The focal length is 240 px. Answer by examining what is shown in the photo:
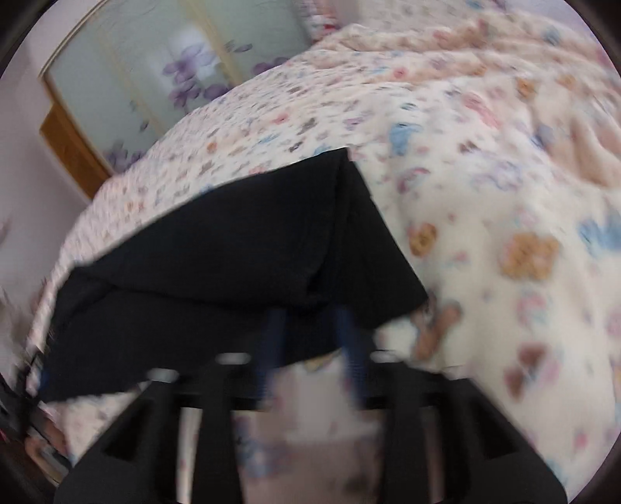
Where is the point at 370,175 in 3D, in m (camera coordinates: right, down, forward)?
(0.052, -0.065, 0.191)

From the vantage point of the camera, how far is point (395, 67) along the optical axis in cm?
30.5

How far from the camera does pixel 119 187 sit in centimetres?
81.0

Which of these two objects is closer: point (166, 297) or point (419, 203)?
point (419, 203)

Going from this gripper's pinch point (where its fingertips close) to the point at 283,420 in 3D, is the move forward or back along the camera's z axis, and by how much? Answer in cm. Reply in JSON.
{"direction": "back", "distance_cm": 2.5}

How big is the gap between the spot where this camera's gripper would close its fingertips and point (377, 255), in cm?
5.4

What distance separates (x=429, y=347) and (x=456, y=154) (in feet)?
0.477

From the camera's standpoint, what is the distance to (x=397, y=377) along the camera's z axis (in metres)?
0.065

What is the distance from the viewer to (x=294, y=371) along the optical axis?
0.120 meters

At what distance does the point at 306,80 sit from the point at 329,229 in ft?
1.857

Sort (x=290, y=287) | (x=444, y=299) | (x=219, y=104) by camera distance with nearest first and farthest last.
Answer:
1. (x=444, y=299)
2. (x=290, y=287)
3. (x=219, y=104)

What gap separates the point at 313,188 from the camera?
188 millimetres

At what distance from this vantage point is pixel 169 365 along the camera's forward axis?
14.4 centimetres

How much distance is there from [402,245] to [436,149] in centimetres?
9.3

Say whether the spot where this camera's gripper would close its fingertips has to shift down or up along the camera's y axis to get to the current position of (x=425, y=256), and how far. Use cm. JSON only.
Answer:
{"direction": "up", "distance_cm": 3.4}

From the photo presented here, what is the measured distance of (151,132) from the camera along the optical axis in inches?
64.63

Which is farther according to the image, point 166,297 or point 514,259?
point 166,297

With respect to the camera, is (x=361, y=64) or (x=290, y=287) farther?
(x=361, y=64)

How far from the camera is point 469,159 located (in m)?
0.143

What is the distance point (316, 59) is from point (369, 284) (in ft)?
2.803

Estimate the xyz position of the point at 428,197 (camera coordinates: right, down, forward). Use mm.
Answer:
(81, -37, 145)

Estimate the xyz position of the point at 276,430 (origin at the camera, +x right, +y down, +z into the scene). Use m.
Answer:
(-0.018, 0.096, 0.101)

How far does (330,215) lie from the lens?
168mm

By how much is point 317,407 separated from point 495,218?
0.146 m

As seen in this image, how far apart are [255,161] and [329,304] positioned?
0.793 feet

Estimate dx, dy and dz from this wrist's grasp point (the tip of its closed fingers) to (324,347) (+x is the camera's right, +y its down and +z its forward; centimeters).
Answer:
(0.7, 1.6, -0.7)

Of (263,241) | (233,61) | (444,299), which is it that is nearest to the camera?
(444,299)
